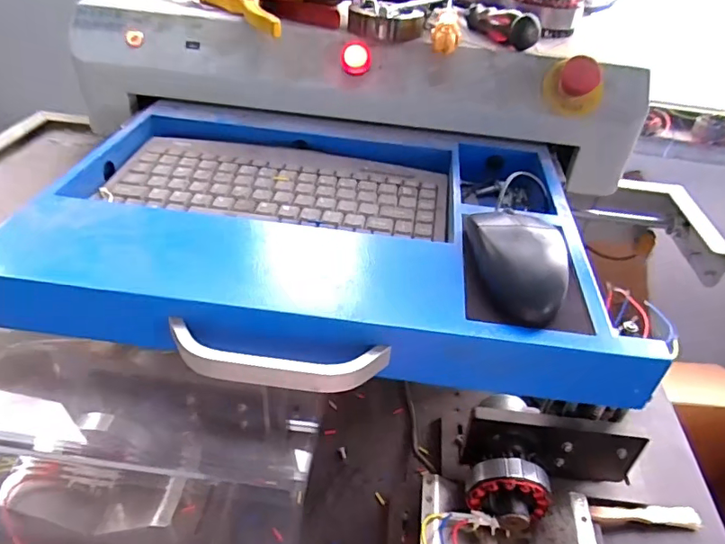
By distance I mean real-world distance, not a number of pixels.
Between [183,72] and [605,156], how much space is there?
449 millimetres

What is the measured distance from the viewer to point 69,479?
0.526 m

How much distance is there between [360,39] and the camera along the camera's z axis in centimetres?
52.6

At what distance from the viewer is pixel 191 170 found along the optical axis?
0.480 metres

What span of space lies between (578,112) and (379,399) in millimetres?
433

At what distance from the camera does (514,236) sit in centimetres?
33.6

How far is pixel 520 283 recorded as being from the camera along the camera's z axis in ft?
1.044

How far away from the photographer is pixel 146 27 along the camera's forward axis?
1.772ft

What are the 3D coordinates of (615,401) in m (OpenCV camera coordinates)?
(0.168, 0.086, 0.328)

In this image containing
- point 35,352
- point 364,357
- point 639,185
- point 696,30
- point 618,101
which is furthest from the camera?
point 696,30

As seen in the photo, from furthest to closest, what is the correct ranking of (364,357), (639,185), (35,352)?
(35,352) > (639,185) > (364,357)

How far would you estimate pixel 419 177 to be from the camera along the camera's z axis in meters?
0.497

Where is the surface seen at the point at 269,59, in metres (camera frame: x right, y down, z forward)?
(-0.093, -0.214, 0.529)

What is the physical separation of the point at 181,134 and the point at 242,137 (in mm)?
59

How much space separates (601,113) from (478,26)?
0.544ft

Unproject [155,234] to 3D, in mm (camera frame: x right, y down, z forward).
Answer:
(-149, -27, 375)

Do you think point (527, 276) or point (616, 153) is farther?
point (616, 153)

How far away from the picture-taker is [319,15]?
0.534m

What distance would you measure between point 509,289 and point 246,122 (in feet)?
1.136

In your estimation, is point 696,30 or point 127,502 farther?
point 696,30

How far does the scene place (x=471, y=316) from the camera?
320 mm

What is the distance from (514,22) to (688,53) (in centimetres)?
131.3
